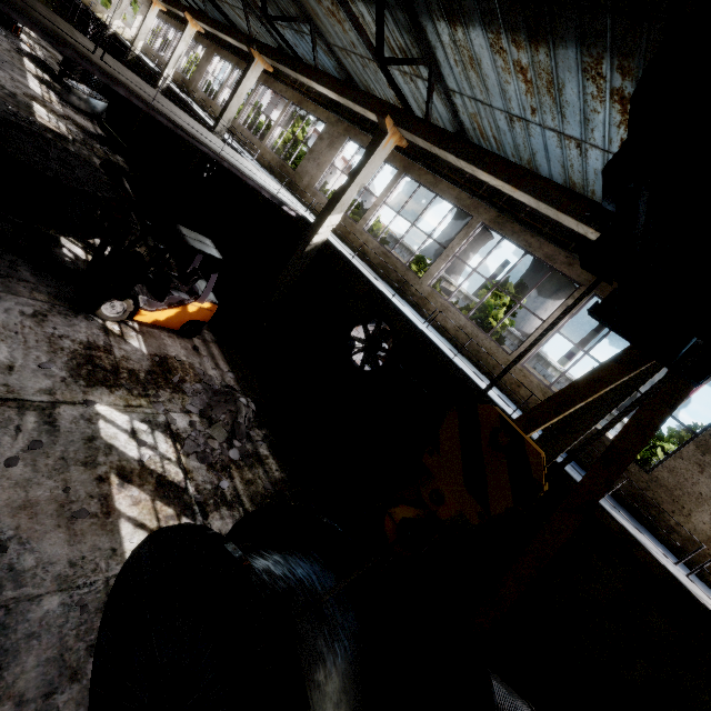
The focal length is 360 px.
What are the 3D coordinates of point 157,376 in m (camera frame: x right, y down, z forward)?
(-4.22, 0.44, 7.57)

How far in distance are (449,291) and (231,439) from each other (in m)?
60.6

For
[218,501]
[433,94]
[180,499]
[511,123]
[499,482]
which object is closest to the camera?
[499,482]

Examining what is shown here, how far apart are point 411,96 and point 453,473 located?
1468cm

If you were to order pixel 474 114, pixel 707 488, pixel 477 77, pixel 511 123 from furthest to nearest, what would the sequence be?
pixel 474 114 → pixel 511 123 → pixel 477 77 → pixel 707 488

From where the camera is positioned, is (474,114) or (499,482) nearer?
(499,482)

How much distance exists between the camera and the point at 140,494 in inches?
211

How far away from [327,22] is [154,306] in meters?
12.1

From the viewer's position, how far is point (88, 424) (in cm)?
568

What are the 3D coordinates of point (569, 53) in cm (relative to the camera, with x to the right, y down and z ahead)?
(382, -539, 635)

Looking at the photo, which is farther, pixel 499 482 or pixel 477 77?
pixel 477 77

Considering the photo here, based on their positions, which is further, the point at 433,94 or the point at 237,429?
the point at 433,94

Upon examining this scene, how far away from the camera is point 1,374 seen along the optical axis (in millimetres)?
5375

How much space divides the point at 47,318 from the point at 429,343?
26.8 feet

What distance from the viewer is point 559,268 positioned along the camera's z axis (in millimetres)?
9953

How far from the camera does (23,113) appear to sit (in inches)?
550

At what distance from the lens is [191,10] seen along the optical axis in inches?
830

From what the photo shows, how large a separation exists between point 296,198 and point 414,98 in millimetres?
6938

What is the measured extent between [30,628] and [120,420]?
123 inches

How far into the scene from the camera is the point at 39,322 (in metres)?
6.60

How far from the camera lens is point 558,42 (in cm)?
632

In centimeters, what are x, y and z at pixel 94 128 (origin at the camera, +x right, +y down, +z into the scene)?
(-1392, -1214, 1900)

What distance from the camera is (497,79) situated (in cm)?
840
